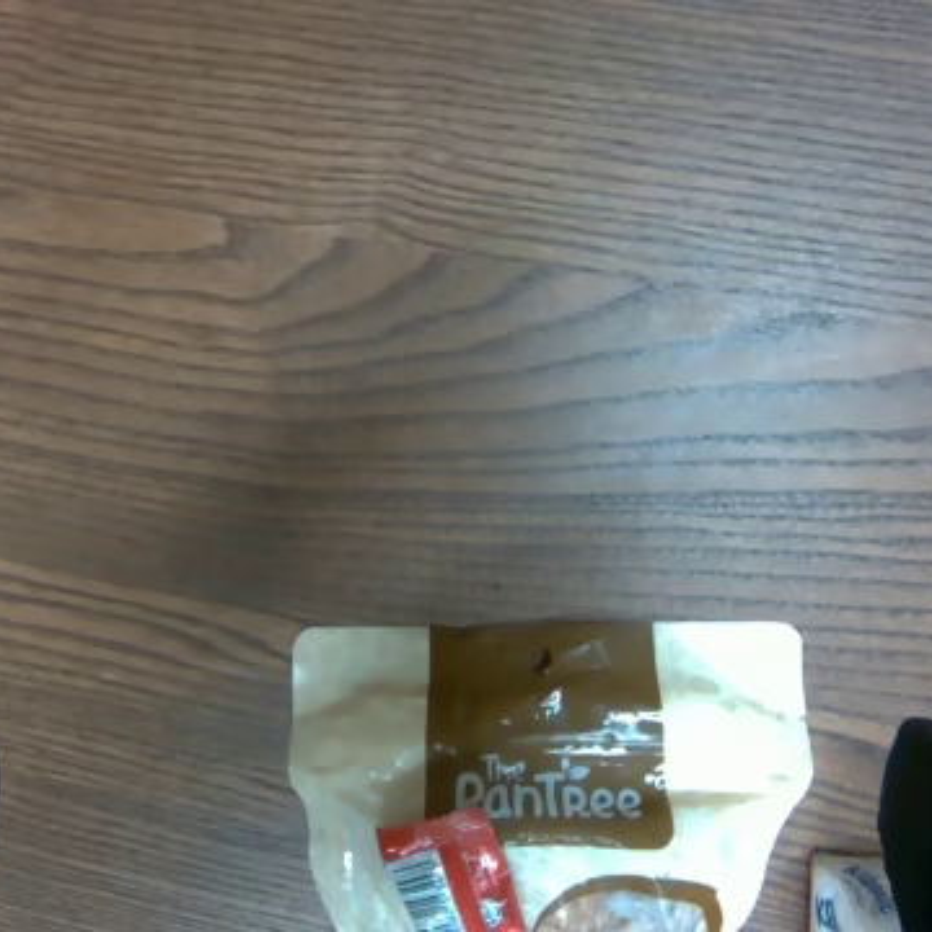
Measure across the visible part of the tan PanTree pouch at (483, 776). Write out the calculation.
Physical span: about 15.6 cm
Endpoints: (291, 776), (811, 776)
Span in pixels = 811 - 291 = 520 px
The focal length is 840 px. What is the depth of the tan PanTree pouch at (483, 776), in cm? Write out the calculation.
Distance = focal length * physical span / span in pixels = 840 * 15.6 / 520 = 25.2 cm
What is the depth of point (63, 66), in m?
0.27
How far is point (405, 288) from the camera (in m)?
0.26
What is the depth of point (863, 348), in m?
0.25
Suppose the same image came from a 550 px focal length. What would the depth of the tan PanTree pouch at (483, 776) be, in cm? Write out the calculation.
Distance = focal length * physical span / span in pixels = 550 * 15.6 / 520 = 16.5 cm
